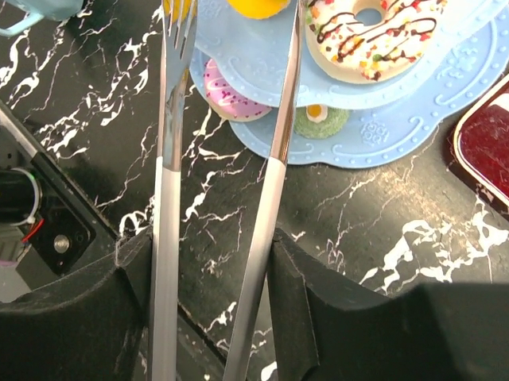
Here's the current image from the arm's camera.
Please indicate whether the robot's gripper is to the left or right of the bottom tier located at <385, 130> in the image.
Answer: left
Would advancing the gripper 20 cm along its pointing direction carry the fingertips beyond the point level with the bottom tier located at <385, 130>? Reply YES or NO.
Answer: YES
